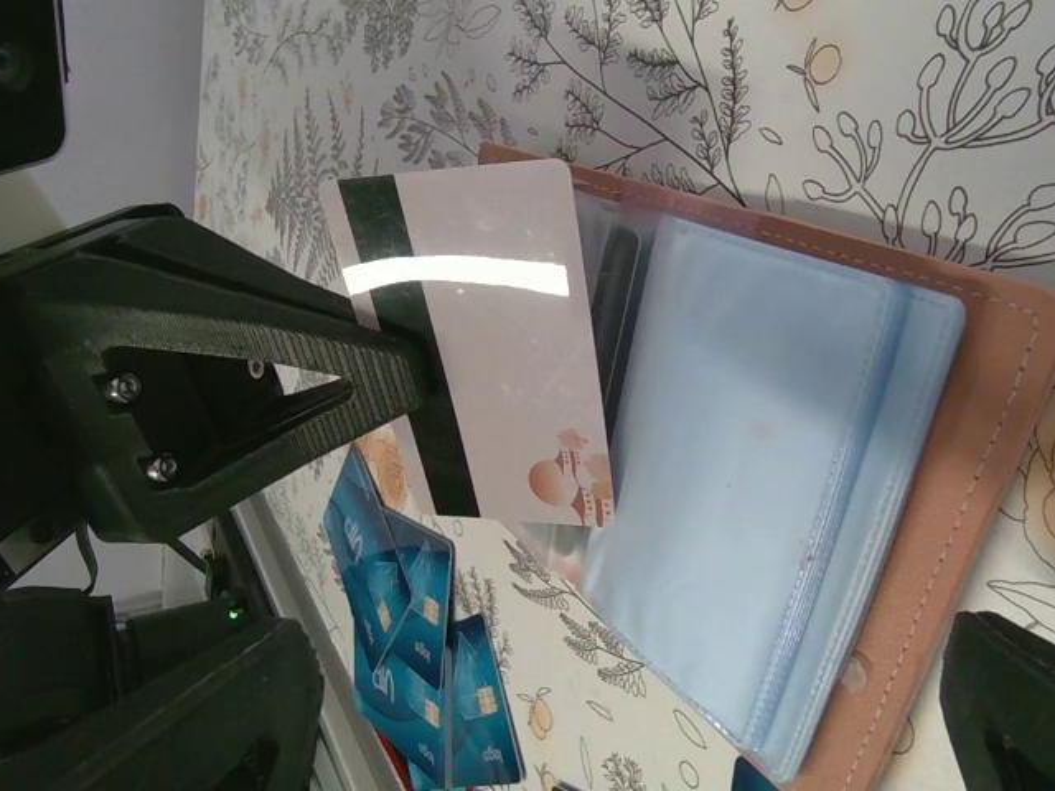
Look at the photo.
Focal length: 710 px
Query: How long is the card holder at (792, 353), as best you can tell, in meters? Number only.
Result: 0.094
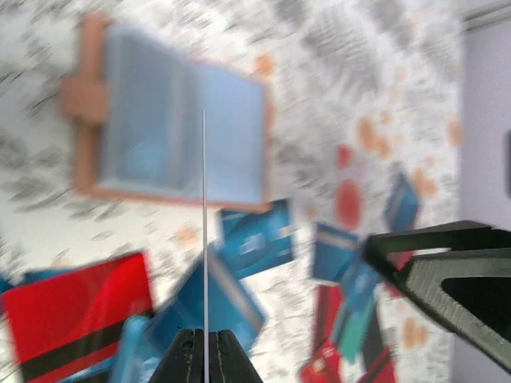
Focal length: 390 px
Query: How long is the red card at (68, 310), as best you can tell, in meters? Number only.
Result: 0.079
